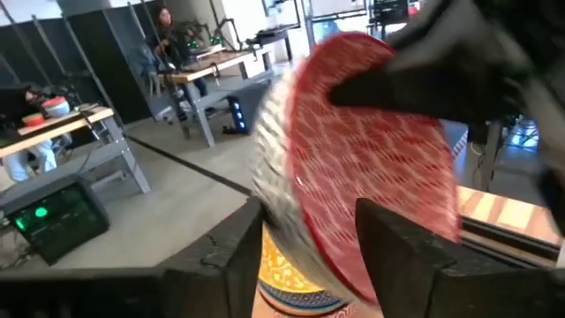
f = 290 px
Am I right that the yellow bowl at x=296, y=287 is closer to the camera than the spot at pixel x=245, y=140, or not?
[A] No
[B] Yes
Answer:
B
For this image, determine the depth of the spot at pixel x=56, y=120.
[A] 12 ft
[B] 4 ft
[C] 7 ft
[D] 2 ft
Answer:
C
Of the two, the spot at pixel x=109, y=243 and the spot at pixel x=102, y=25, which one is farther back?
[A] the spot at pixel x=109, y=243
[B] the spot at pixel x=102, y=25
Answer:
B
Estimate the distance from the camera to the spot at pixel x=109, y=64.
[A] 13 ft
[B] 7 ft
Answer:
A
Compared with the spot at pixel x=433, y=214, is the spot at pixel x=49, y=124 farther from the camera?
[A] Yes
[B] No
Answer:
A
